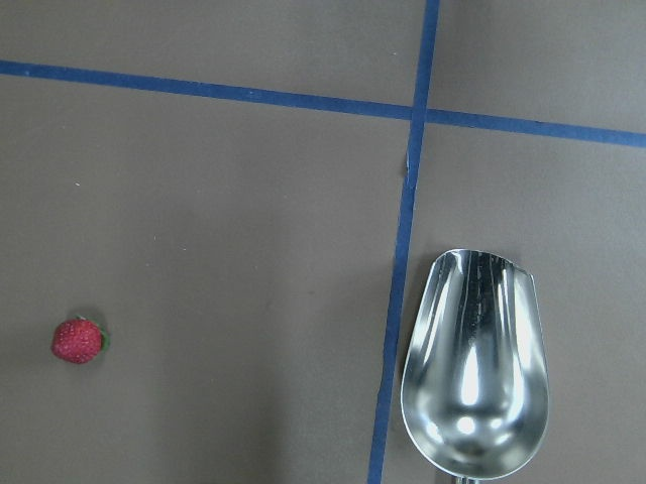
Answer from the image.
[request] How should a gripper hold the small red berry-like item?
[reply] Gently, with a light grip.
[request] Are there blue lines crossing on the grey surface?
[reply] Yes, they cross.
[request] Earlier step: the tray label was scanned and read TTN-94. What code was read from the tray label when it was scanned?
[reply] TTN-94
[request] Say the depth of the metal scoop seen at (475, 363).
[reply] approximately 31.9 centimeters
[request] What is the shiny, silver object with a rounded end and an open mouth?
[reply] It is a metal scoop.
